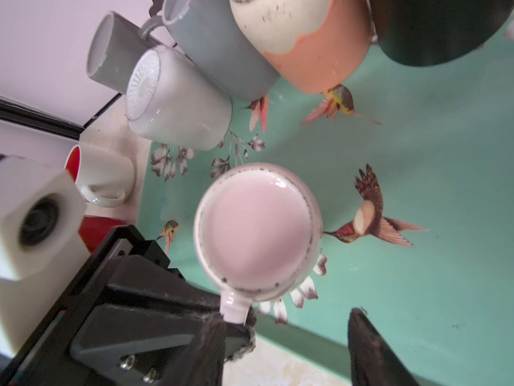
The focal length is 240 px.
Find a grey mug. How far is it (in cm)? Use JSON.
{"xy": [118, 48], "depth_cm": 26.7}
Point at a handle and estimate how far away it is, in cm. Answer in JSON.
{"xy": [106, 202], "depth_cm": 38.3}
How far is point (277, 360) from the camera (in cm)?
21.4
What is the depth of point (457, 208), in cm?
15.8
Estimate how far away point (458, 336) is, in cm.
14.6
